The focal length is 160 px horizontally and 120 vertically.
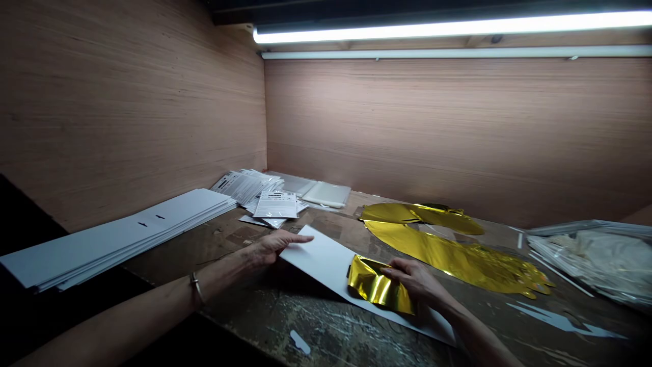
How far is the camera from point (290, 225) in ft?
1.460

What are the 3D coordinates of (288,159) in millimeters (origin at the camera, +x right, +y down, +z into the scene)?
(-141, -149, 742)

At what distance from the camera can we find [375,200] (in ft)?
2.093

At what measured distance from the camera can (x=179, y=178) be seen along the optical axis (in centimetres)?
45.6

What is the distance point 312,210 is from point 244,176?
283 millimetres

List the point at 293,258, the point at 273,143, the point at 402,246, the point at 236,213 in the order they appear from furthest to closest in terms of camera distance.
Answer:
the point at 273,143, the point at 236,213, the point at 402,246, the point at 293,258

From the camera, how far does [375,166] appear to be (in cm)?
61.5

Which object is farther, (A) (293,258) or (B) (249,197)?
(B) (249,197)

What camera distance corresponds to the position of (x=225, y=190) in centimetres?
53.4

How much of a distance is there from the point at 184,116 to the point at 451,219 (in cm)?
91.3

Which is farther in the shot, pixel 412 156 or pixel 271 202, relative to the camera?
pixel 412 156

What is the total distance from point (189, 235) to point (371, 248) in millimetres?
451

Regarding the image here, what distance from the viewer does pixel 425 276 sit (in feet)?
0.871

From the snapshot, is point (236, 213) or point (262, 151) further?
point (262, 151)

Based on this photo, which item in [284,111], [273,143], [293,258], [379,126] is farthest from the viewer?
[273,143]

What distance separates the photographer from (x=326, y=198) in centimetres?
59.0

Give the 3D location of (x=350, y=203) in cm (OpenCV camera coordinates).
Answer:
(11.8, 10.0, 59.9)

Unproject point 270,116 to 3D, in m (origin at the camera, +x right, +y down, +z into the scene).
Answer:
(-0.199, -0.362, 0.652)

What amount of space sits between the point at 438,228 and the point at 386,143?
40.5cm

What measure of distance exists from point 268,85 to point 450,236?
90.3 cm

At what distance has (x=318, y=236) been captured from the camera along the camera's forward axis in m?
0.363

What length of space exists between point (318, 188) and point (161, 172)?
1.604 ft

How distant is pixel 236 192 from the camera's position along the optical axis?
52.3 centimetres
